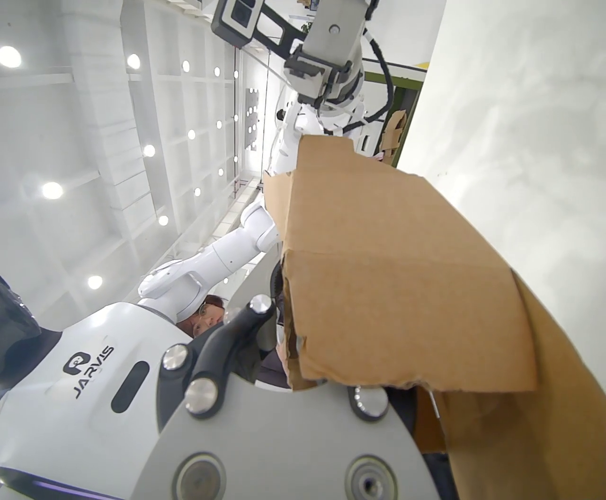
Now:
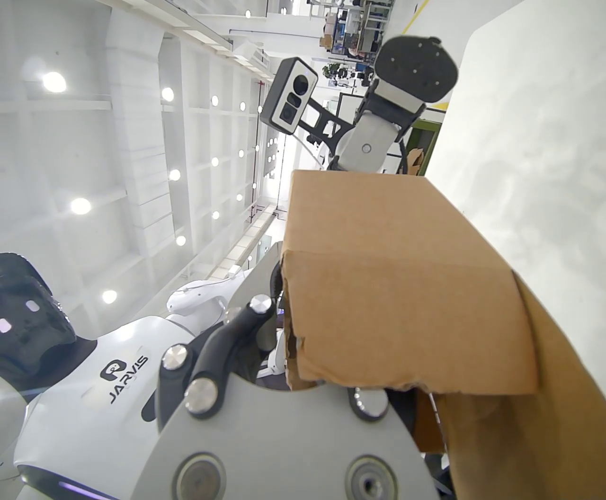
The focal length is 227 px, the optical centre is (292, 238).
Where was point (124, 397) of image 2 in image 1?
[90, 390]
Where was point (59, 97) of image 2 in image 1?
[15, 73]
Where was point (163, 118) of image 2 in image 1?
[130, 88]
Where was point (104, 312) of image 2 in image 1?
[91, 298]
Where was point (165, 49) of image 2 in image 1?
[127, 10]
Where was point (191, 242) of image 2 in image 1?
[174, 221]
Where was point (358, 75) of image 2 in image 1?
hidden
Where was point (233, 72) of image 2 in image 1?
[204, 34]
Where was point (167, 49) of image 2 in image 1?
[129, 10]
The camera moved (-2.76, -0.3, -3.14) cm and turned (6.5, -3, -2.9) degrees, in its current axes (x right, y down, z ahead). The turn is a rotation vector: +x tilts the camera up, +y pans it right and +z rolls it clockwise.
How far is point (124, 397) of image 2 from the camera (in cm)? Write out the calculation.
Same point in image 1: (90, 390)
Lens distortion: too large to triangulate
Estimated depth ≈ 29.1 cm
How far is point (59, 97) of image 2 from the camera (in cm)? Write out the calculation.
Same point in image 1: (15, 73)
Lens distortion: too large to triangulate
Estimated depth ≈ 290.2 cm
